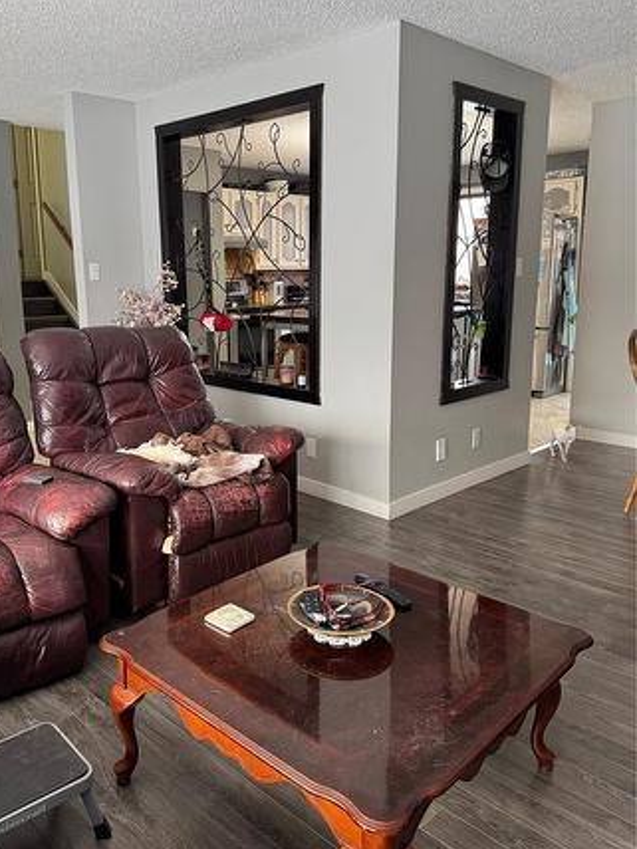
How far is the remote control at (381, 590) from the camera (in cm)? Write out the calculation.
Edges: (358, 573), (410, 610)
Real size parallel to the image plane ≈ 17.8 cm
Apparent size = √((410 − 358)² + (610 − 573)²) = 64 px
Focal length ≈ 680 px
Depth = focal length × real size / apparent size = 680 × 17.8 / 64 = 189.1 cm
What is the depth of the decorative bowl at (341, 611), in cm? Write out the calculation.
Edges: (287, 616), (395, 616)
Real size parallel to the image plane ≈ 26.7 cm
Apparent size = 395 − 287 = 108 px
Depth = focal length × real size / apparent size = 680 × 26.7 / 108 = 168.1 cm
